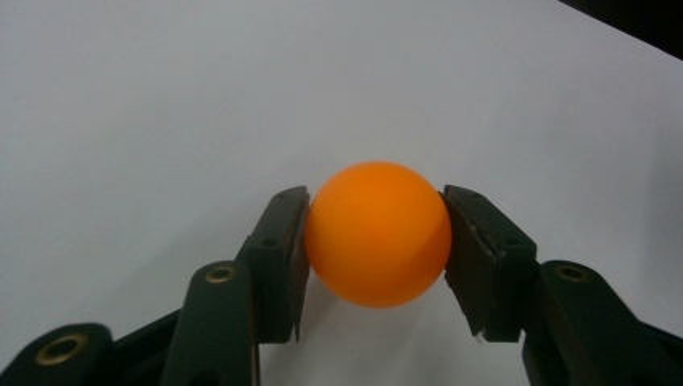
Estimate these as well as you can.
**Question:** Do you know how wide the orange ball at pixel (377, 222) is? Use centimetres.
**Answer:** Approx. 3.4 cm

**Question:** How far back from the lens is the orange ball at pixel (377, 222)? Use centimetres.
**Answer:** Approx. 7.0 cm

